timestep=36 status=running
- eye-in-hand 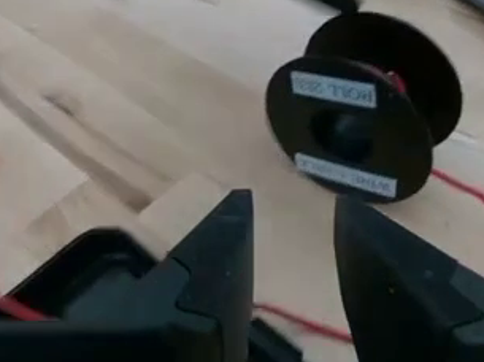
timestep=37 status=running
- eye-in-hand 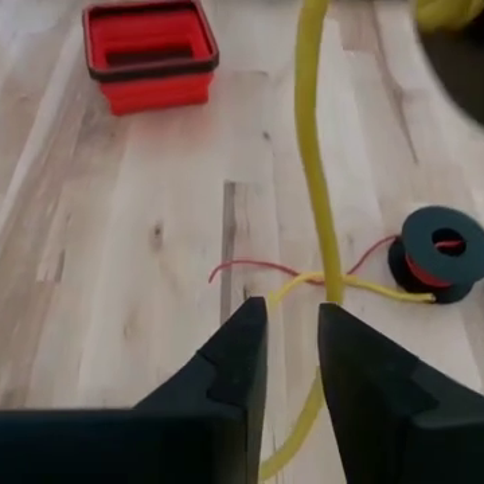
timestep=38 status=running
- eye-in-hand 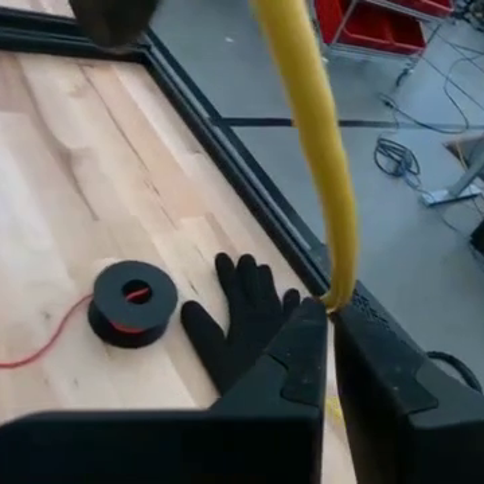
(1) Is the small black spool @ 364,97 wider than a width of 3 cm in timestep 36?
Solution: yep
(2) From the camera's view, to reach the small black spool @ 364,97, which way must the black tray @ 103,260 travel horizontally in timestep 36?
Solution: right
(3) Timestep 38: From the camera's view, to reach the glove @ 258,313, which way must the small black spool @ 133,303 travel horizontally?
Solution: right
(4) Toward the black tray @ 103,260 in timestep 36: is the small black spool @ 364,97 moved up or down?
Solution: down
